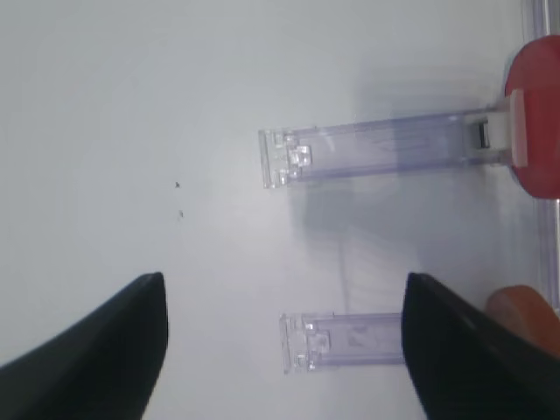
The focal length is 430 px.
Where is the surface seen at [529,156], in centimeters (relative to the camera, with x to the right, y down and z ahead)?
(12.6, -1.8, 22.0)

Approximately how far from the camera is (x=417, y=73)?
26.7 cm

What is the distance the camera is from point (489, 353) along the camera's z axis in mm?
77

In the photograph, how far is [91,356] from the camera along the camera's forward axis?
0.255 feet

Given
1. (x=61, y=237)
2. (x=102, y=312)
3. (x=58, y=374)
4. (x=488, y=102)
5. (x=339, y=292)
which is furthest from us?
(x=61, y=237)

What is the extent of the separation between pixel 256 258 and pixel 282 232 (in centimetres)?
2.6

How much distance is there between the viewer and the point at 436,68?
0.869 feet

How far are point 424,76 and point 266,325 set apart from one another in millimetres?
192

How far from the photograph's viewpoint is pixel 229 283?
29.6cm

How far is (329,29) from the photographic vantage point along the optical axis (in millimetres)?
272

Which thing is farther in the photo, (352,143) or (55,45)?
(55,45)

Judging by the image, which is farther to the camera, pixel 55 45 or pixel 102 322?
pixel 55 45

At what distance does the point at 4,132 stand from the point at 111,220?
0.331 ft

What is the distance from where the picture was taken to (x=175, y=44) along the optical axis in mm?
287

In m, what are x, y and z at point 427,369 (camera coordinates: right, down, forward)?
(0.034, 0.042, 0.102)

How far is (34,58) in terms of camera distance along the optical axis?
11.89 inches

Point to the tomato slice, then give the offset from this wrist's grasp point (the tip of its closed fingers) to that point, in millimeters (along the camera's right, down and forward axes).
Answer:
(538, 114), offset (123, -65, 87)

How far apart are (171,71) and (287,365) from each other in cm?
21.4
